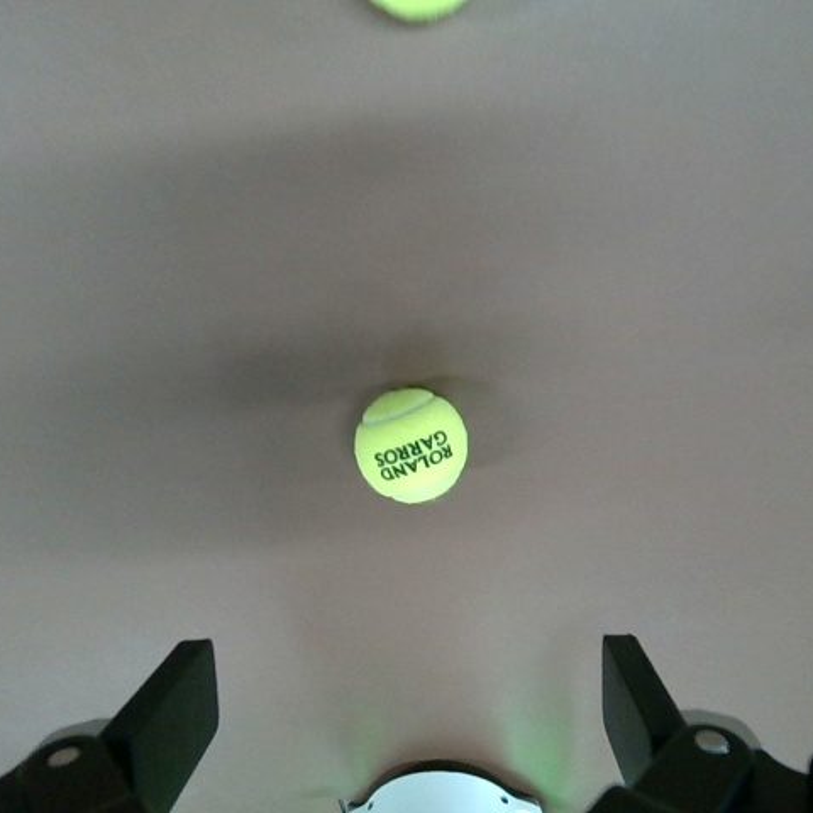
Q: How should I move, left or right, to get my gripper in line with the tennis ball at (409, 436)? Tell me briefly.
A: Confirmed: left.
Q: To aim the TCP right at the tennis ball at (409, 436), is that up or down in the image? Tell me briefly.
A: Up.
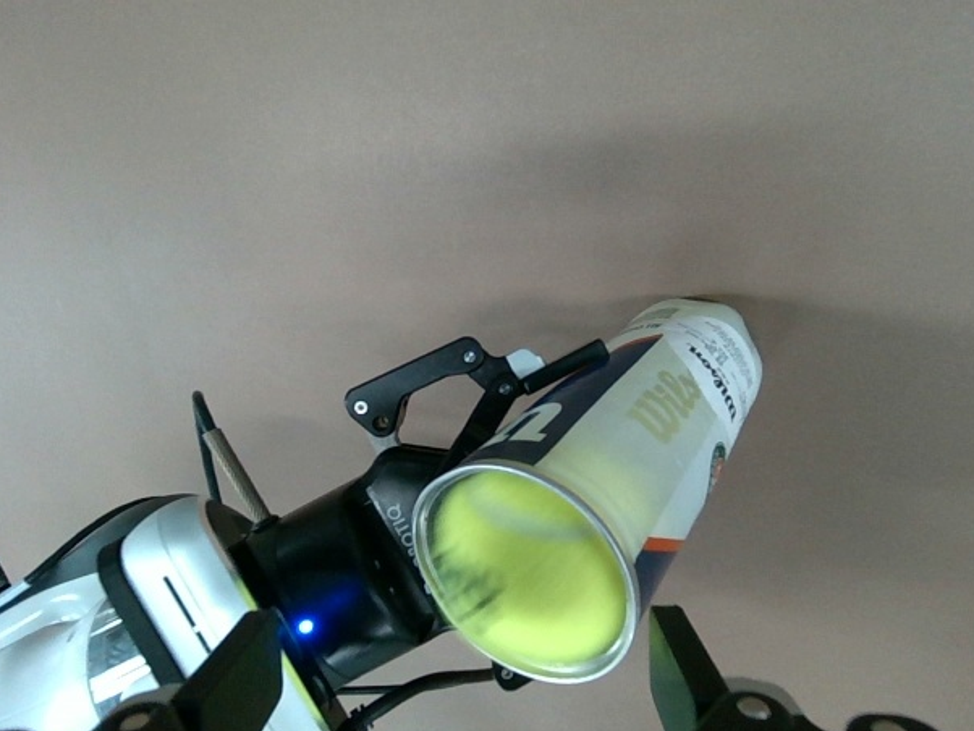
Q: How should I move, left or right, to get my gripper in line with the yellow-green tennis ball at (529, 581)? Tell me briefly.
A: Confirmed: right.
